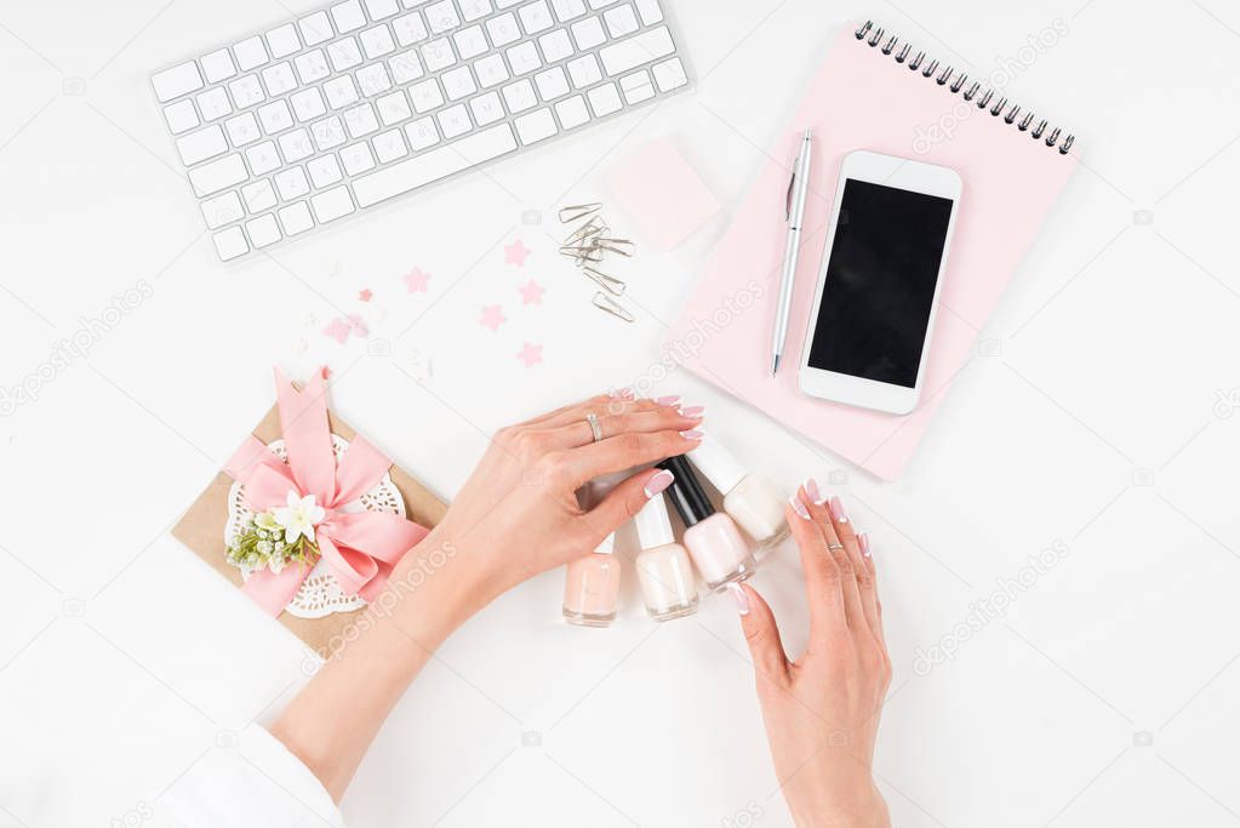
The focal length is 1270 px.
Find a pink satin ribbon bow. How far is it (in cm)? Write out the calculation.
Location: (331, 491)
Opposite edges: (276, 370), (366, 600)
Size in pixels = √((366 − 276)² + (600 − 370)²) = 247 px
Physical size ≈ 13.4 cm
Depth = focal length × physical size ÷ size in pixels = 1270 × 13.4 ÷ 247 = 68.9 cm
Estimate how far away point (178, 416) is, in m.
0.703
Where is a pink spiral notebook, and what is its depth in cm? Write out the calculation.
Location: (978, 258)
Opposite edges: (755, 406), (982, 84)
Size in pixels = √((982 − 755)² + (406 − 84)²) = 394 px
Physical size ≈ 21.9 cm
Depth = focal length × physical size ÷ size in pixels = 1270 × 21.9 ÷ 394 = 70.6 cm
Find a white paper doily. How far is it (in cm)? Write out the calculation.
Location: (319, 576)
Opposite edges: (306, 617), (335, 434)
Size in pixels = √((335 − 306)² + (617 − 434)²) = 185 px
Physical size ≈ 10.2 cm
Depth = focal length × physical size ÷ size in pixels = 1270 × 10.2 ÷ 185 = 70.0 cm
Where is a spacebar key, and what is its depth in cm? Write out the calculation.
Location: (434, 165)
Opposite edges: (355, 195), (513, 135)
Size in pixels = √((513 − 355)² + (195 − 135)²) = 169 px
Physical size ≈ 9.2 cm
Depth = focal length × physical size ÷ size in pixels = 1270 × 9.2 ÷ 169 = 69.1 cm
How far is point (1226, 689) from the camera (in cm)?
71.7
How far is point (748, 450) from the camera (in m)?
0.707
